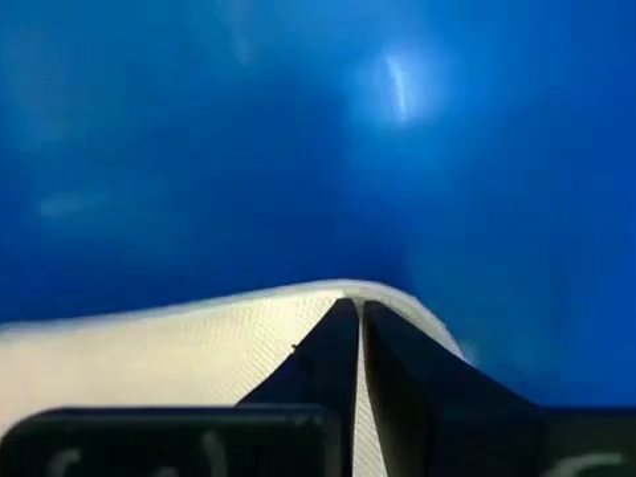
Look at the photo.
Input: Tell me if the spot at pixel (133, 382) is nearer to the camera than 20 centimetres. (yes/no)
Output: yes
